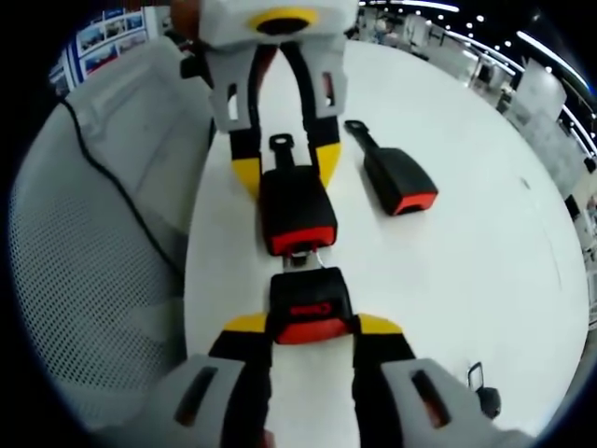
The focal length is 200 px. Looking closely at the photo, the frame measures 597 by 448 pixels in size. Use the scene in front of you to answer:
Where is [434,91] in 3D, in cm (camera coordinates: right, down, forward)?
(39.2, -41.7, 39.3)

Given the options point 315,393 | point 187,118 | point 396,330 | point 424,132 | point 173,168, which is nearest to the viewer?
point 396,330

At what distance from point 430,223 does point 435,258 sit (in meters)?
0.036

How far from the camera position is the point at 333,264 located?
0.147 metres

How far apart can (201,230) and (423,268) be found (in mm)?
197

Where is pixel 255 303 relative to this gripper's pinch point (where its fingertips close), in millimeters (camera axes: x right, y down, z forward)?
(-40, -8, 7)

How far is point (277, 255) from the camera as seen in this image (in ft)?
0.450

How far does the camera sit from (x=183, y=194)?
0.190 metres

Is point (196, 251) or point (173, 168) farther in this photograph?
point (173, 168)

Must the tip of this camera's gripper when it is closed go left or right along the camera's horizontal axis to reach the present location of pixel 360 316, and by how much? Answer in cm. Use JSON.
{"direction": "right", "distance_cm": 2.7}

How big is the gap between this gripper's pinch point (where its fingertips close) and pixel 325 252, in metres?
0.052

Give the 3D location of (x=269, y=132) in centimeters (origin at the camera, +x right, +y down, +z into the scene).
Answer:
(-4.6, -12.4, 22.9)

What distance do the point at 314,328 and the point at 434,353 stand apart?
0.106 metres

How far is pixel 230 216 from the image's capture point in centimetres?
16.7

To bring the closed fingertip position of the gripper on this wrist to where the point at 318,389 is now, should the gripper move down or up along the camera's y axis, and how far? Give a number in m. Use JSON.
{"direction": "down", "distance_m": 0.048}

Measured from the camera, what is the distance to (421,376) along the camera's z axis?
4.8 centimetres

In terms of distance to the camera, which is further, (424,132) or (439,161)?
(424,132)

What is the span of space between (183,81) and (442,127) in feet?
1.439

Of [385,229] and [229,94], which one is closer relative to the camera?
[229,94]

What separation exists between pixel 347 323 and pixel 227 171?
0.603ft

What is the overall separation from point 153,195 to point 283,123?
0.184 metres

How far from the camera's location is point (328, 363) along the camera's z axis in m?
0.112

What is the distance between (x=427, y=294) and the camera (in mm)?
134

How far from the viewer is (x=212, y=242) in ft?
0.509

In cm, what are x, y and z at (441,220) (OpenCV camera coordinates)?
(14.0, -0.9, 16.8)

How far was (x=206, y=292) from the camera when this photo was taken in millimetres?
134

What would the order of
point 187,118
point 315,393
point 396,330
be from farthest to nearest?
point 187,118, point 315,393, point 396,330
